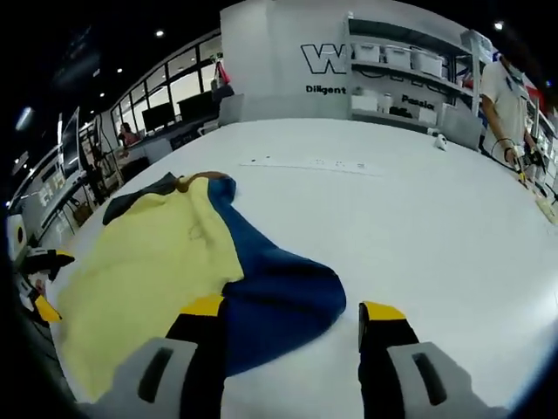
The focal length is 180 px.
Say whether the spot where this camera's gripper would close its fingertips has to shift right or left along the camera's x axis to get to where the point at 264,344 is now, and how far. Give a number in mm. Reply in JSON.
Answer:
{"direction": "left", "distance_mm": 29}

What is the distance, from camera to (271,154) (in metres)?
0.416

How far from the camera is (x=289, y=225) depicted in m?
0.217

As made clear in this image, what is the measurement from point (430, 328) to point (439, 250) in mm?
100

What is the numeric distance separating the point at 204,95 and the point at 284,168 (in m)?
3.331

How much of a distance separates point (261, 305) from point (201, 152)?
21.84 inches

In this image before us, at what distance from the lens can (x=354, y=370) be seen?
0.299ft

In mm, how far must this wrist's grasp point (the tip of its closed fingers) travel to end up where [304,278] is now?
16

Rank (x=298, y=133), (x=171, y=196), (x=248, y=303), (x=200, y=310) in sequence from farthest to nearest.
(x=298, y=133) > (x=171, y=196) > (x=248, y=303) > (x=200, y=310)

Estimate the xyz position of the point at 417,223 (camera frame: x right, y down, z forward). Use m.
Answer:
(0.167, 0.007, 0.200)

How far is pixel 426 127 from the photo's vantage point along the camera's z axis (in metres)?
1.433

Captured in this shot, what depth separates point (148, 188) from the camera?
0.321 metres

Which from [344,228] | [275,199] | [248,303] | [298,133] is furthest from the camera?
[298,133]

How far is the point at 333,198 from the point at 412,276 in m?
0.151

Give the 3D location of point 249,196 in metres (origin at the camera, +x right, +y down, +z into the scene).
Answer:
(-0.062, -0.033, 0.275)

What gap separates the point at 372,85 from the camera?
1.734 m

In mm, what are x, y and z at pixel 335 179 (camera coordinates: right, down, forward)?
(76, -66, 298)

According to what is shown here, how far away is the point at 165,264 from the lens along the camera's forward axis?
0.174 meters

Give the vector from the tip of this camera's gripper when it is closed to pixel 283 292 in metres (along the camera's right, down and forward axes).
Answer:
(-0.016, 0.001, 0.005)

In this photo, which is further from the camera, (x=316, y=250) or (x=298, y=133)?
(x=298, y=133)

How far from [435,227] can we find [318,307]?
19.5 cm

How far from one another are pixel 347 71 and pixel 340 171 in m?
1.726

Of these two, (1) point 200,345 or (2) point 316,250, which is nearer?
(1) point 200,345

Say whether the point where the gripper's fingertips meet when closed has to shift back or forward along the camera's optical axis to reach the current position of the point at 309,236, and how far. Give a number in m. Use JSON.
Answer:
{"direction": "forward", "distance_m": 0.073}

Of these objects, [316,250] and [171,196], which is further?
[171,196]

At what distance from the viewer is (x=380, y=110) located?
149.8 centimetres

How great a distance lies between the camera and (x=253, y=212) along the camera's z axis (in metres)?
0.242
